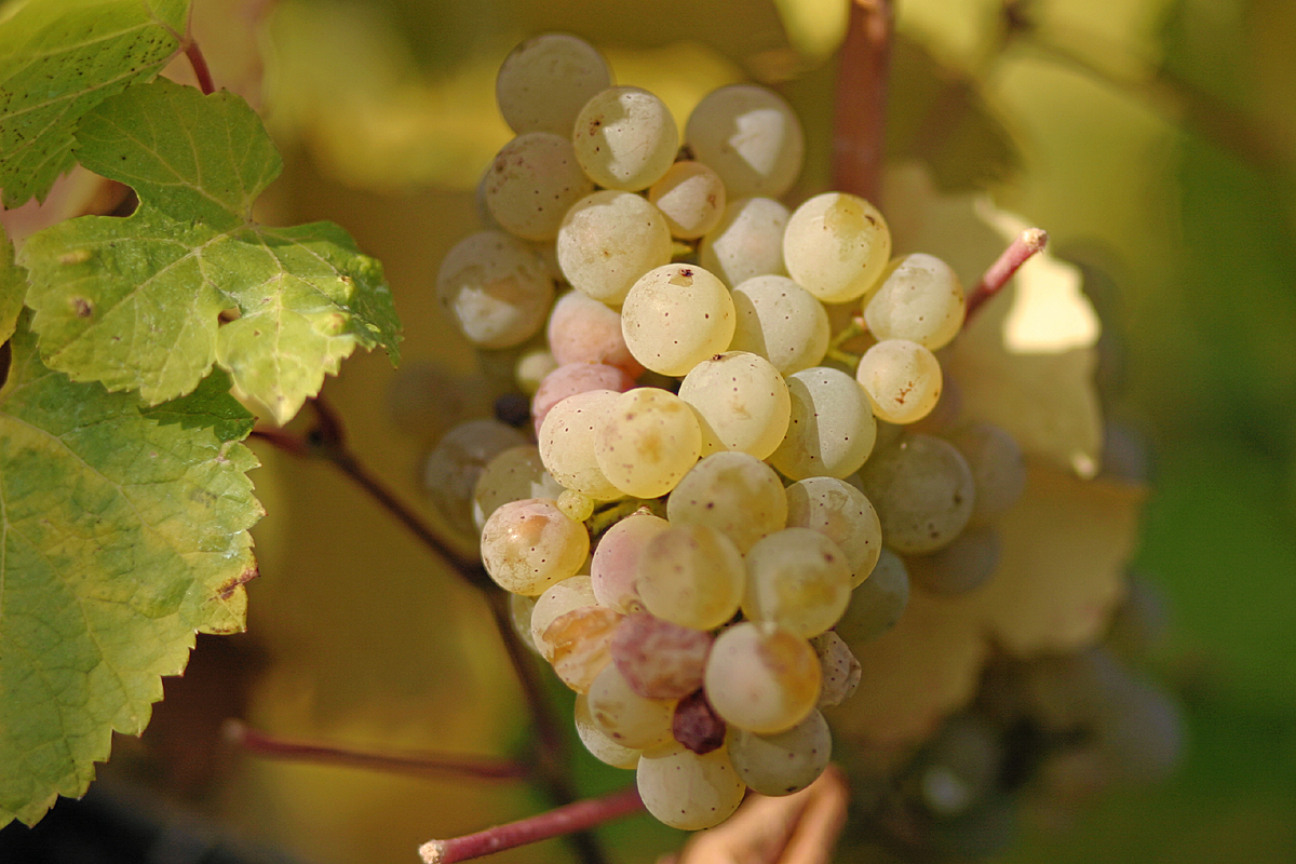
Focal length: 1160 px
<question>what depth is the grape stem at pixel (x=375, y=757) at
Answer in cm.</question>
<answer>Estimated at 18.5 cm.</answer>
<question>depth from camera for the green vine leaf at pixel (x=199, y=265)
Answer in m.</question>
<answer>Approximately 0.142 m.</answer>
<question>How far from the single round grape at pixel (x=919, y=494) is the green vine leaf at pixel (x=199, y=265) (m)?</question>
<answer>Just about 0.094 m.</answer>
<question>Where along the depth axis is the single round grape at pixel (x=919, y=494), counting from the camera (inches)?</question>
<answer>5.8 in or so.</answer>
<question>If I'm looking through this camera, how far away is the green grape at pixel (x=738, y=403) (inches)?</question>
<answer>It's 5.2 in away.</answer>
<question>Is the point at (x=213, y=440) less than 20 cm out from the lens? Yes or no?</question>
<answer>Yes.</answer>
